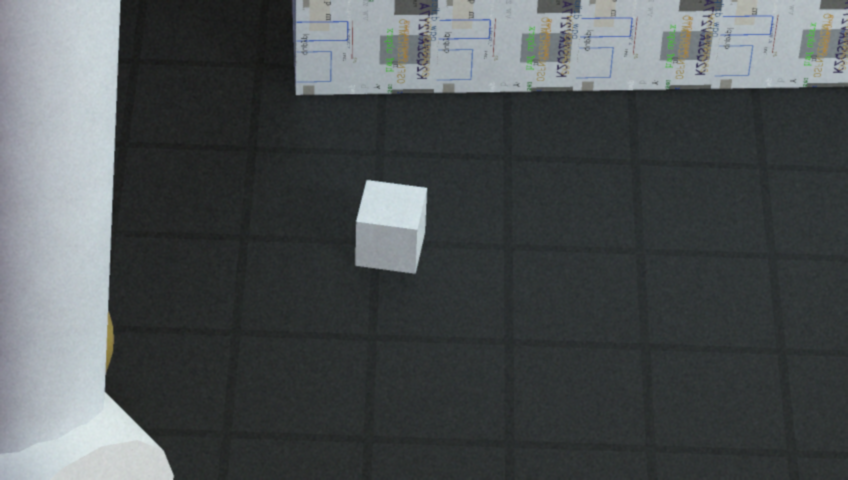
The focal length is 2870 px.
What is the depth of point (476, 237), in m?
1.138
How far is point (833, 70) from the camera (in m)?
1.203
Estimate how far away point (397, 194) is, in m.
1.119
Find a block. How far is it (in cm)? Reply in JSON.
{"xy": [390, 226], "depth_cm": 110.6}
